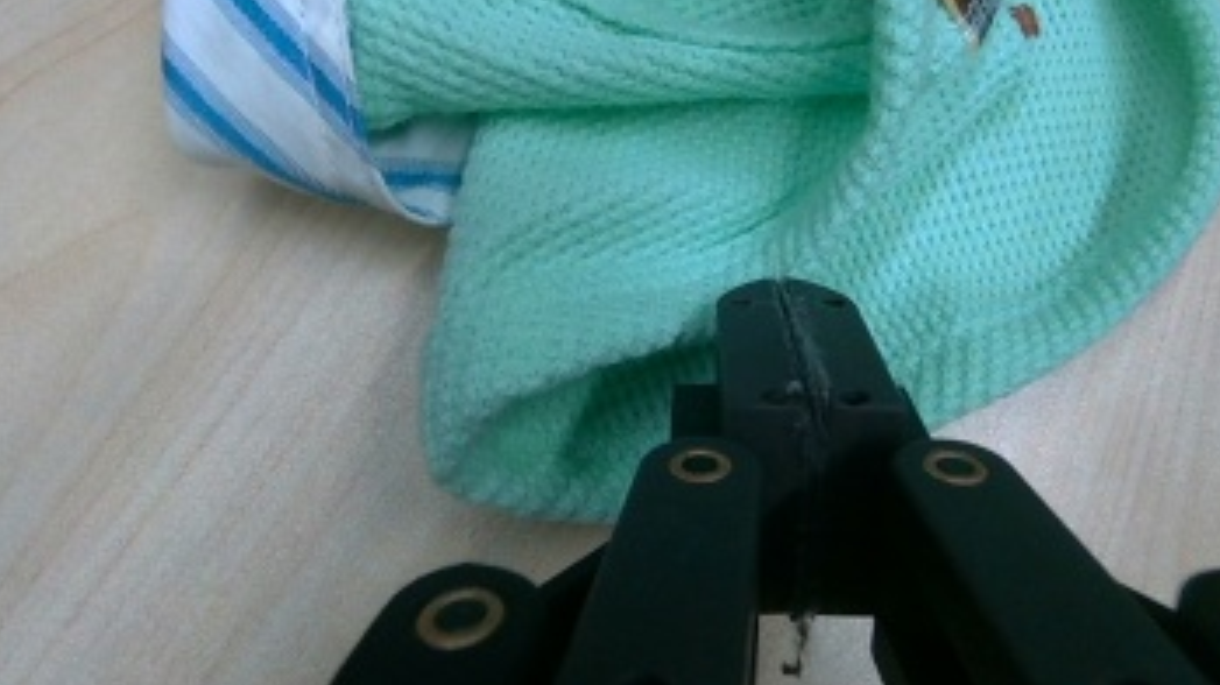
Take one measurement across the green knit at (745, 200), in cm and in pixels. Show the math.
Physical span: about 10.8 cm
Opposite edges: (456, 200), (1214, 200)
Apparent span = 1214 - 456 = 758 px
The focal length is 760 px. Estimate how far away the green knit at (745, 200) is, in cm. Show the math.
Depth = focal length * physical span / apparent span = 760 * 10.8 / 758 = 10.8 cm
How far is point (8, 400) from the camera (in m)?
0.102
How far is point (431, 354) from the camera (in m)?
0.085
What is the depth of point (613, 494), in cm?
8.9
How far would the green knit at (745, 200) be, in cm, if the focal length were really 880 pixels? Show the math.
Depth = focal length * physical span / apparent span = 880 * 10.8 / 758 = 12.5 cm
